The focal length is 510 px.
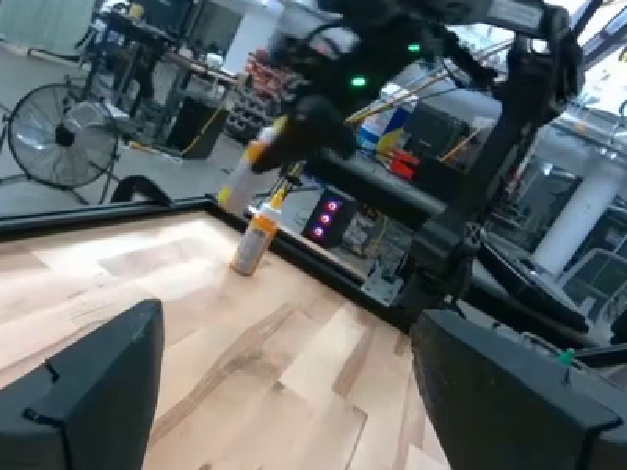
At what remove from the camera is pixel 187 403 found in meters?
0.38

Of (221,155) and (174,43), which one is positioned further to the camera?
(221,155)

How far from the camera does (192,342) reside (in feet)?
1.50

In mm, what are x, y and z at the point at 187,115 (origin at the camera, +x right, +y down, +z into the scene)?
(-941, -889, 3678)

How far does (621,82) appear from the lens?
406.0cm

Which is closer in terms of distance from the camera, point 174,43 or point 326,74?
point 326,74

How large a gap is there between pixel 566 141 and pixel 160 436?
4.46 meters

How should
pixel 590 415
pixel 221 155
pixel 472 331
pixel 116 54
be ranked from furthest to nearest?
1. pixel 221 155
2. pixel 116 54
3. pixel 472 331
4. pixel 590 415

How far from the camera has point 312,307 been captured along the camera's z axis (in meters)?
0.68

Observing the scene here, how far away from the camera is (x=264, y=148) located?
0.53 meters

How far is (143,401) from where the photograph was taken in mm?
84

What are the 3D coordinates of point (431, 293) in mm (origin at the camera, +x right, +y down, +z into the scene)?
(175, 89, 795)

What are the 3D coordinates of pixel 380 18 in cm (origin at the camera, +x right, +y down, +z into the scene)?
(5.9, -19.9, 47.6)

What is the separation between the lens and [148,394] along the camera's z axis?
8.7cm

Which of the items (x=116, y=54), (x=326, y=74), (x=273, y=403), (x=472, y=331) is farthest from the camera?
(x=116, y=54)

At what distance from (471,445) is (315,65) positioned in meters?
0.46

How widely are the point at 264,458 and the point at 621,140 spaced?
14.854ft

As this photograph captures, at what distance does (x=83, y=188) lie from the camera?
2560 mm

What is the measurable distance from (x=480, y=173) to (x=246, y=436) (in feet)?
1.64

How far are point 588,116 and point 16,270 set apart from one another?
4.54 metres

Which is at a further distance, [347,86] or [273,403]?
[347,86]

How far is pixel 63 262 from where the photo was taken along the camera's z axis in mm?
466

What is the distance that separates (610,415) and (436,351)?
0.112ft
